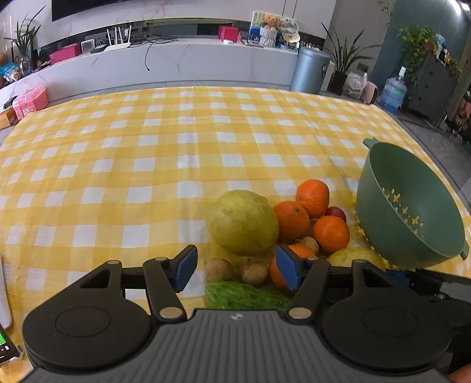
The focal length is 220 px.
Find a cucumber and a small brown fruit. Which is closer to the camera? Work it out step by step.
Cucumber: at (224, 294), depth ≈ 16.0 cm
Small brown fruit: at (254, 272), depth ≈ 18.8 cm
Compare the depths: 16.0 < 18.8
Closer: cucumber
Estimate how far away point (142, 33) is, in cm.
126.6
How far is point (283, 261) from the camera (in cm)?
12.7
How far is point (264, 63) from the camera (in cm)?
149.3
